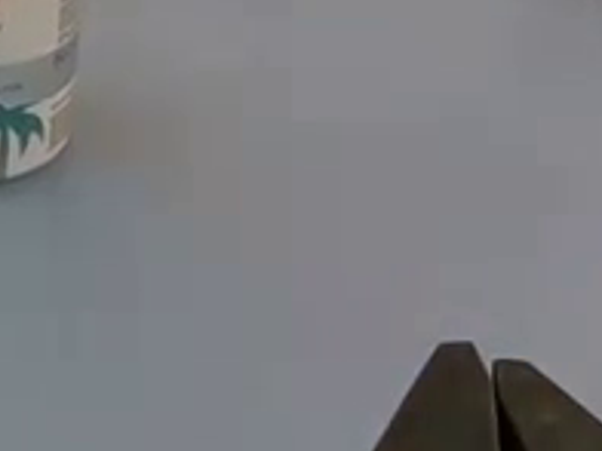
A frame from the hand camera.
How far is point (400,47) from me, looking through this camera? Reply in plain English.

40.5cm from the camera.

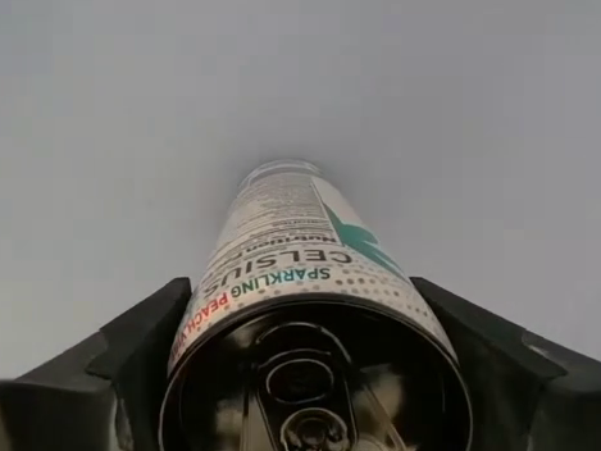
How far is point (386,392) from me, looking through this camera? Reply in plain English.

7.4cm from the camera.

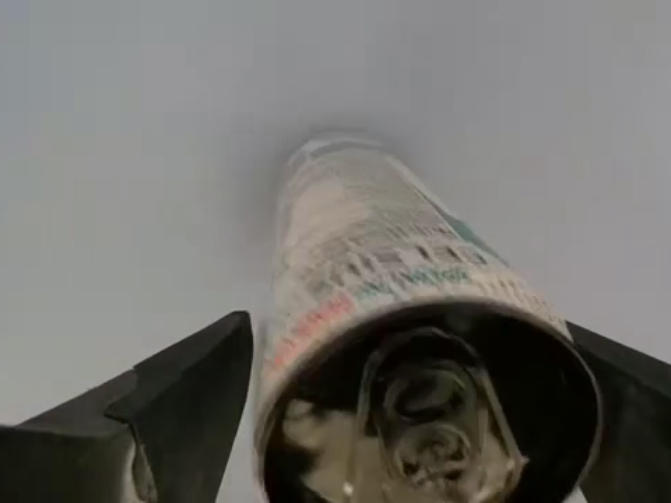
How far is point (464,38) from me, looking through this camera? Reply in plain English.

19.6cm from the camera.

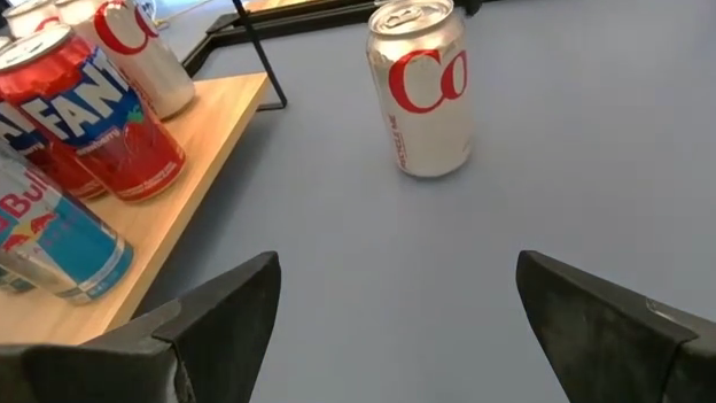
How far is point (39,40) from me, looking through this camera? Reply in plain English.

24.0cm from the camera.

